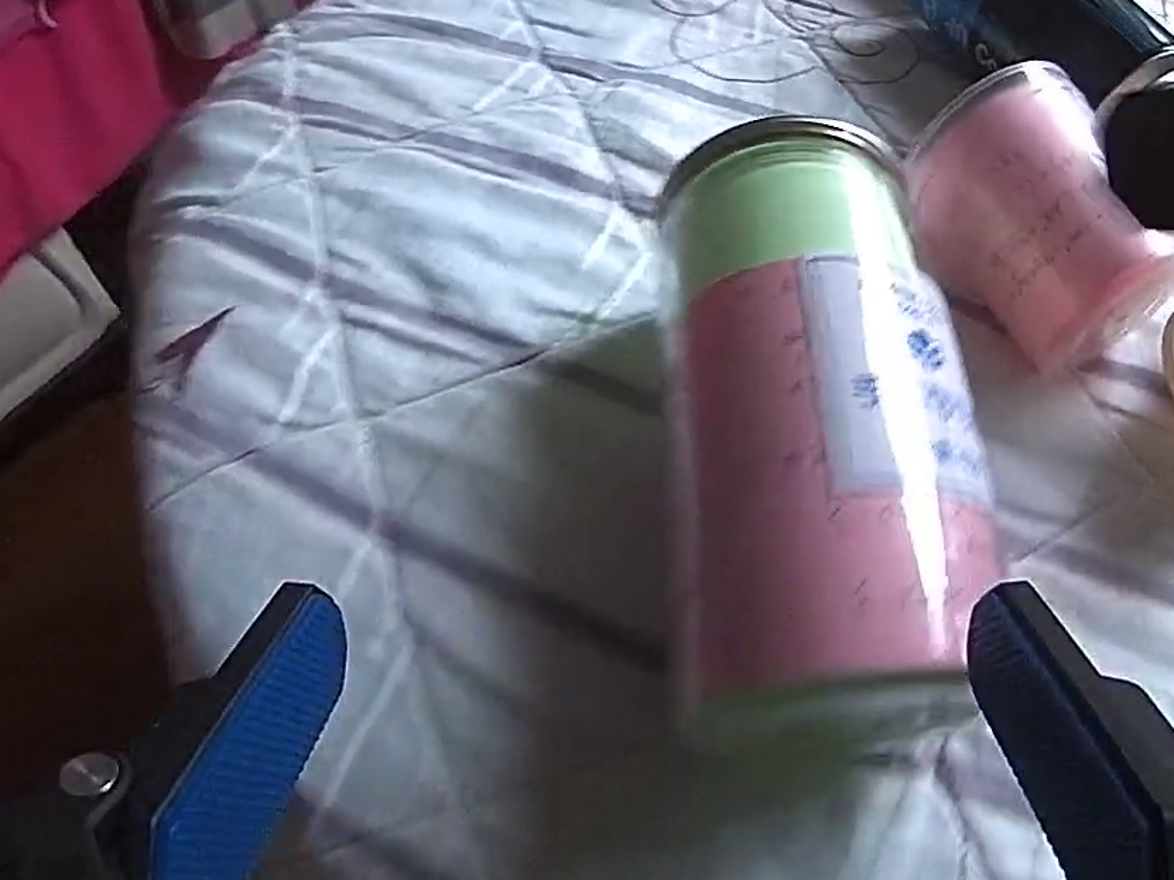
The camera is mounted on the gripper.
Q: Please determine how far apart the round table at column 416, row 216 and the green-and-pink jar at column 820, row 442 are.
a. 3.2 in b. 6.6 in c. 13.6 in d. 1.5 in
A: b
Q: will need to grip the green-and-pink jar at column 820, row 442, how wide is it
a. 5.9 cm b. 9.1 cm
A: a
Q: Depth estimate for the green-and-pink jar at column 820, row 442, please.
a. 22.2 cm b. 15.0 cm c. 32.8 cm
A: b
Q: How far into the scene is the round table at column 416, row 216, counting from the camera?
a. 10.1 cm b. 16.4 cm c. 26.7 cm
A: c
